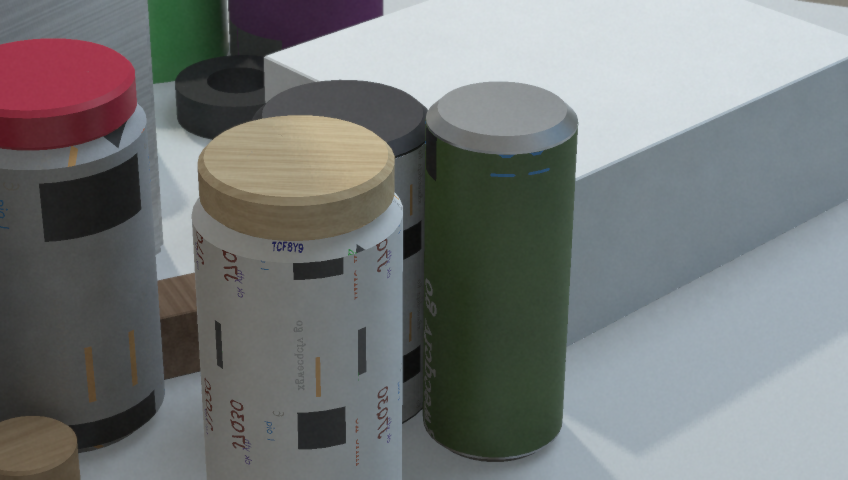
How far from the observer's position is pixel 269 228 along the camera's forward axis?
1.876ft

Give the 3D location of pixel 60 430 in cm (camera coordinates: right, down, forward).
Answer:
(-13.0, 6.8, 67.9)

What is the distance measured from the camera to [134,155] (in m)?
0.67

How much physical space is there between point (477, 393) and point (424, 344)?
0.03m

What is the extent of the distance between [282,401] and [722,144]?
0.28 m

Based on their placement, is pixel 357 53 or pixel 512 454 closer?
pixel 512 454

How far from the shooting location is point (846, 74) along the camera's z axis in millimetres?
848

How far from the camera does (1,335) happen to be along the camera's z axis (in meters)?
0.68

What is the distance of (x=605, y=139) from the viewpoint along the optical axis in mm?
768

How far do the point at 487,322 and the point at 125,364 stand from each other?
13.4 cm

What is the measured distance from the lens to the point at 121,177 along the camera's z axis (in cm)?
66.1

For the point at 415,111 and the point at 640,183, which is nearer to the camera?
the point at 415,111

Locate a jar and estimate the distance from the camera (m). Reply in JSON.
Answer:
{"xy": [299, 302], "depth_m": 0.580}

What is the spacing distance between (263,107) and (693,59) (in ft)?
0.78

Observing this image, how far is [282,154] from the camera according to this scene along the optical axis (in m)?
0.59

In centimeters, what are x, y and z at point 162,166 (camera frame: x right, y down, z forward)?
(-12.6, -3.5, 91.5)

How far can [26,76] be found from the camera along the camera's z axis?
661mm

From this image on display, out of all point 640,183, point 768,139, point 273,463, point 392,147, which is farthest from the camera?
point 768,139
